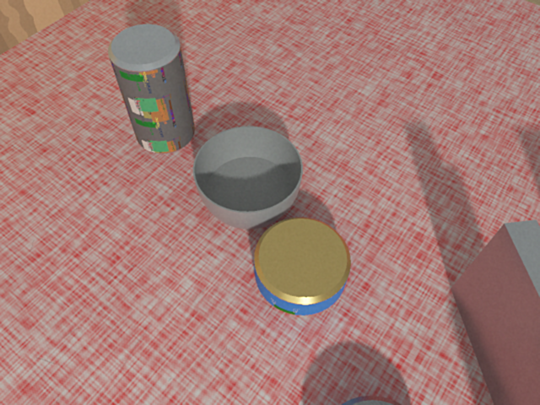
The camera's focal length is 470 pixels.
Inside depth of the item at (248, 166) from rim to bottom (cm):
3.9 centimetres
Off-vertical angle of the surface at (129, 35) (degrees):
90 deg
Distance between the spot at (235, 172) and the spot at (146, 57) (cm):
14.5 centimetres
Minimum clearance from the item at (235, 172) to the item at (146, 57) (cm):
4.0 centimetres
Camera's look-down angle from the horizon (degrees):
56 deg
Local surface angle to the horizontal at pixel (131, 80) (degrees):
90 deg
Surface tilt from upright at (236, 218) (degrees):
6 deg
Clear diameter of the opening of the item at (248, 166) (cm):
10.3 centimetres
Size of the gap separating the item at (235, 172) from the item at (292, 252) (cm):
0.9 centimetres
